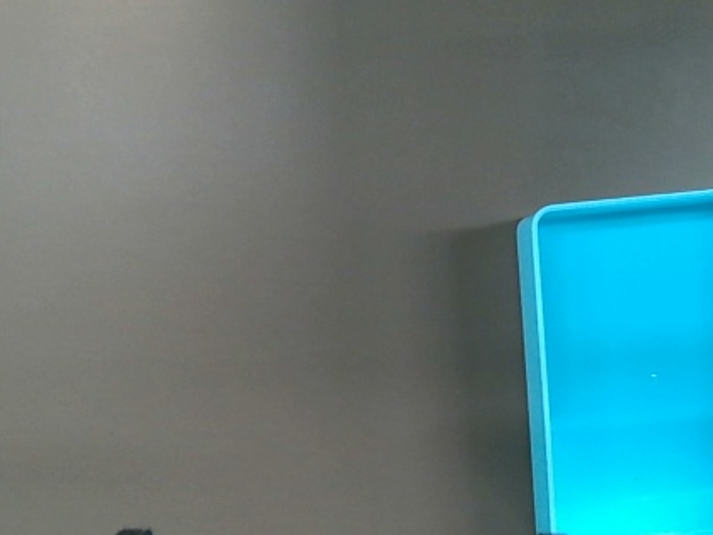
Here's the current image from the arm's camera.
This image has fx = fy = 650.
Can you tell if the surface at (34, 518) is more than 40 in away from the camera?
No.
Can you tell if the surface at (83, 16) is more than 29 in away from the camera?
No.
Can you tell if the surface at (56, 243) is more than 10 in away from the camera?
Yes.
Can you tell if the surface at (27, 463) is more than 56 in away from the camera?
No.
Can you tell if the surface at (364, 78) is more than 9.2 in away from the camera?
Yes.
